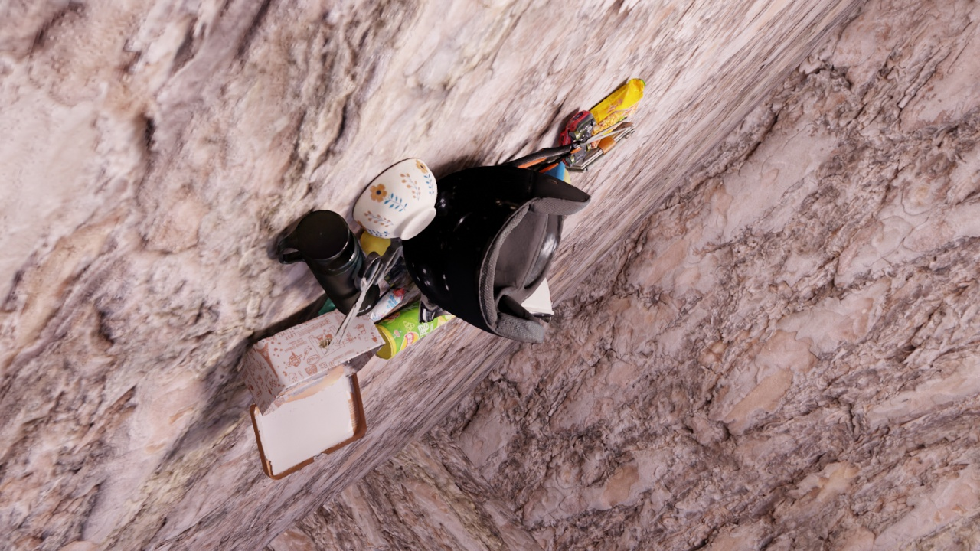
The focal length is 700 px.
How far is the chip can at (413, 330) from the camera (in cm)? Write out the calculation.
Opposite edges: (376, 356), (446, 313)
Actual size parallel to the image plane: about 16.1 cm
Apparent size = sqrt((446 - 376)^2 + (356 - 313)^2) = 82 px
Distance = focal length * actual size / apparent size = 700 * 16.1 / 82 = 137.4 cm
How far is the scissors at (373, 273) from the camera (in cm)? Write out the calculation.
Opposite edges: (366, 230), (327, 354)
Actual size parallel to the image plane: about 16.2 cm
Apparent size = sqrt((366 - 327)^2 + (354 - 230)^2) = 130 px
Distance = focal length * actual size / apparent size = 700 * 16.2 / 130 = 87.2 cm
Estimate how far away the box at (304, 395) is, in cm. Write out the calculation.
Opposite edges: (252, 398), (384, 341)
Actual size parallel to the image plane: about 21.5 cm
Apparent size = sqrt((384 - 252)^2 + (398 - 341)^2) = 144 px
Distance = focal length * actual size / apparent size = 700 * 21.5 / 144 = 104.5 cm
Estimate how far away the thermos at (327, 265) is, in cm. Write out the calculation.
Opposite edges: (294, 227), (379, 297)
Actual size parallel to the image plane: about 13.8 cm
Apparent size = sqrt((379 - 294)^2 + (297 - 227)^2) = 110 px
Distance = focal length * actual size / apparent size = 700 * 13.8 / 110 = 87.8 cm
